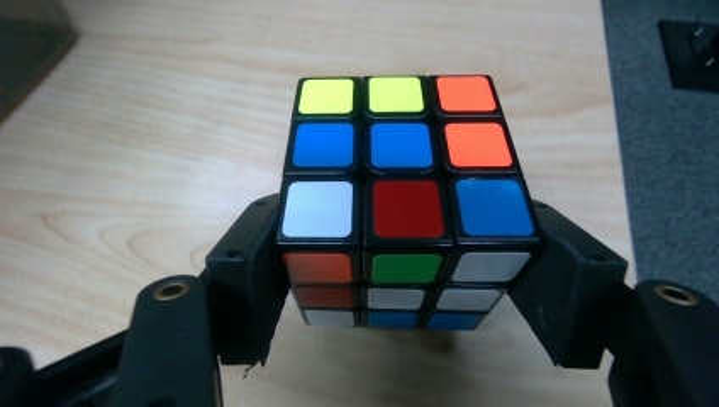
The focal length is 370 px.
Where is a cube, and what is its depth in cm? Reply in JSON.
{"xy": [406, 199], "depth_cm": 7.3}
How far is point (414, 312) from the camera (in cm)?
9.6
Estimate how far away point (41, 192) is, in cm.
17.2
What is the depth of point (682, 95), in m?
1.00
